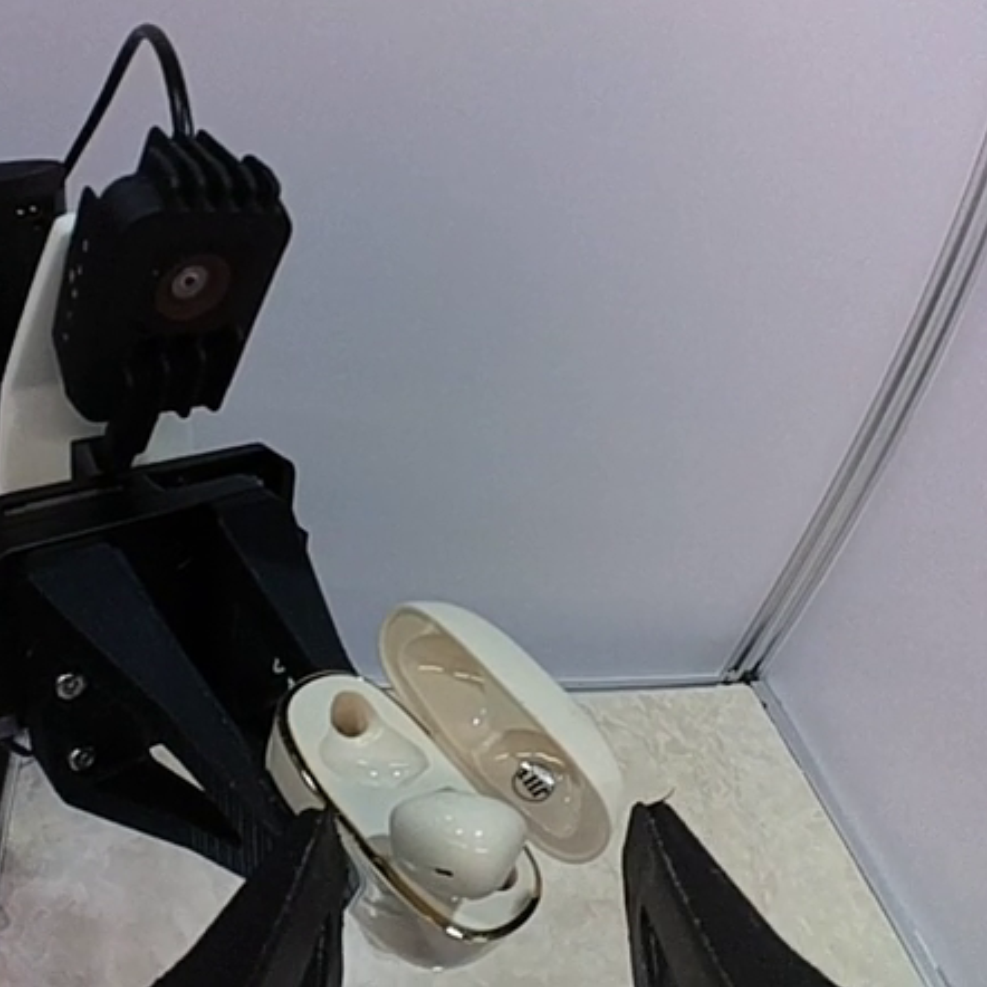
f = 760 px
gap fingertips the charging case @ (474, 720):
1.1 inches
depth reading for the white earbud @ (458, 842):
3.7 inches
